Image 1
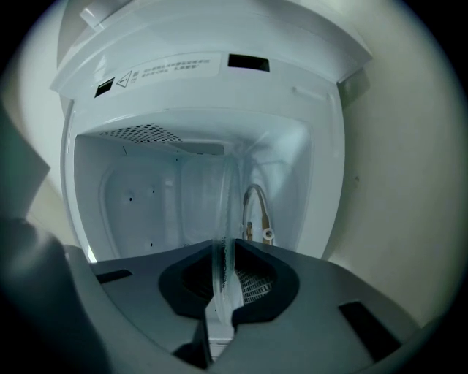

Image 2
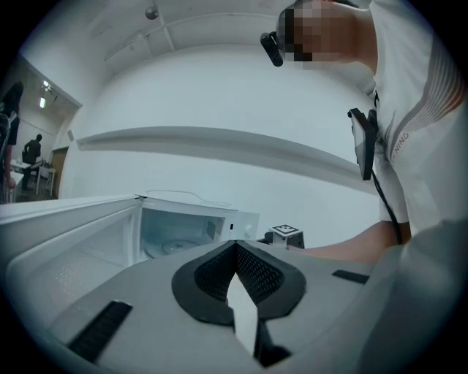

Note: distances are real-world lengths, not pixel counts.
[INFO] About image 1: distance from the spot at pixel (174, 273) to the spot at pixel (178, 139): 12.7 cm
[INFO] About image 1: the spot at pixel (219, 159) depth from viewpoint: 21.5 cm
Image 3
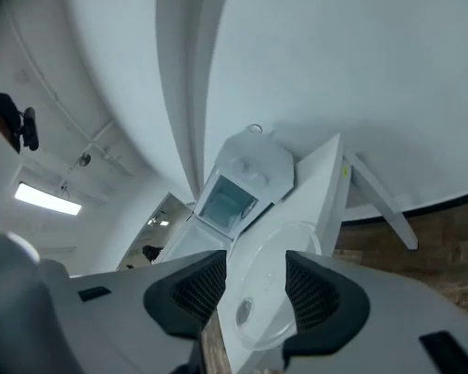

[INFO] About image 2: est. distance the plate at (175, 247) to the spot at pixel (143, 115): 108.0 cm
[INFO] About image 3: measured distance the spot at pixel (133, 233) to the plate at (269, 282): 375.5 cm
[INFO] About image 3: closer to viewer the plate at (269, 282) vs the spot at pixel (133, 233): The plate at (269, 282)
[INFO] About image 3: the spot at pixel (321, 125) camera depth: 44.3 cm
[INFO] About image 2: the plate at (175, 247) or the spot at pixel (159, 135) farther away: The spot at pixel (159, 135)
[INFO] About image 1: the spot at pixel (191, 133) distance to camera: 10.0 cm
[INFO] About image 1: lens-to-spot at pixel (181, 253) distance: 6.7 cm
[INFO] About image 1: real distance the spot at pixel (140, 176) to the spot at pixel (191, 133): 13.7 cm
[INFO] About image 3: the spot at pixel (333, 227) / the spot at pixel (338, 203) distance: 5.5 cm
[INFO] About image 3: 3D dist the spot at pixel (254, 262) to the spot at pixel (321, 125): 53.6 cm
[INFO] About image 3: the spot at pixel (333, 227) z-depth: 22.8 cm
